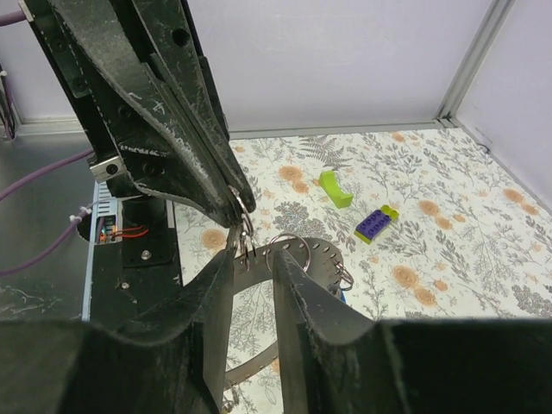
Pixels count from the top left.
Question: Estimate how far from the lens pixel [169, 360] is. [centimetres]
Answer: 4.5 cm.

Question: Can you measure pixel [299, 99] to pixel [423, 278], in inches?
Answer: 19.4 in.

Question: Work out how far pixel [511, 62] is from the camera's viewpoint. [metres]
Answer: 0.834 m.

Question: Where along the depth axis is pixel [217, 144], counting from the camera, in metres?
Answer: 0.146 m.

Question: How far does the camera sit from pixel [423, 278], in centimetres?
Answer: 59.1 cm.

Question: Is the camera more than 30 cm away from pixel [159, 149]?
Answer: No.

